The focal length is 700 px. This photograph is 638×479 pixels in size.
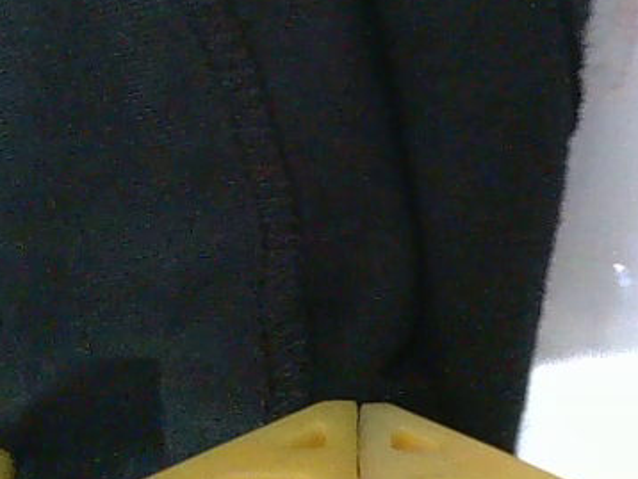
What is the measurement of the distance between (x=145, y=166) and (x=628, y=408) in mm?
76

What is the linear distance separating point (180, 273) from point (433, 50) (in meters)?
0.047

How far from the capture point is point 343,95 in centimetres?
8.6

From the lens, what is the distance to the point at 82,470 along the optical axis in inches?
4.85

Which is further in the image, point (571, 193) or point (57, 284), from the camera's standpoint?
point (57, 284)

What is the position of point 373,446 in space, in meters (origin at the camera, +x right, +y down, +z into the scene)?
(0.006, 0.023, 0.079)

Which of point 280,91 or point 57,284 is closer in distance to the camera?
point 280,91

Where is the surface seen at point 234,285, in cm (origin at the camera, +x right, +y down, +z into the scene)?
(-1.2, 0.6, 10.0)

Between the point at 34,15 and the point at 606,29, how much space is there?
0.071 m

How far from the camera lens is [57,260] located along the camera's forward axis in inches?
4.16

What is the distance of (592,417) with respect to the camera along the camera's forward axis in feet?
0.334

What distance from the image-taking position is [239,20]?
0.271ft

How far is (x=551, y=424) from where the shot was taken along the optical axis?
104 millimetres

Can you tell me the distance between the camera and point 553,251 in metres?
0.090

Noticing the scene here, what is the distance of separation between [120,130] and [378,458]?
53 millimetres

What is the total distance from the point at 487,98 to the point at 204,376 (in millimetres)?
59

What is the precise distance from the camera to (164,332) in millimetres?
106

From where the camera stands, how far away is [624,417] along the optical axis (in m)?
0.100

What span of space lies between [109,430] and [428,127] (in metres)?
0.073

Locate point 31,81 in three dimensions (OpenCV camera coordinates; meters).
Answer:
(-0.038, -0.021, 0.094)
